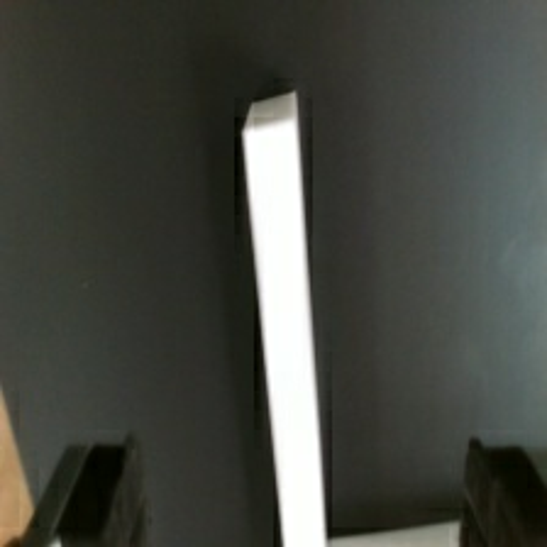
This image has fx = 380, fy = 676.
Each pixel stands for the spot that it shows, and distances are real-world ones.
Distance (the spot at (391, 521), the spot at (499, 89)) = 5.7 in
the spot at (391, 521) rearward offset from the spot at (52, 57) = 2.1 in
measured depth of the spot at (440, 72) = 6.7 in
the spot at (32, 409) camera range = 8.8 in
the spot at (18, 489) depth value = 9.4 in
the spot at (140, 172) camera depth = 7.4 in
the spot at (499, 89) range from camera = 6.7 in
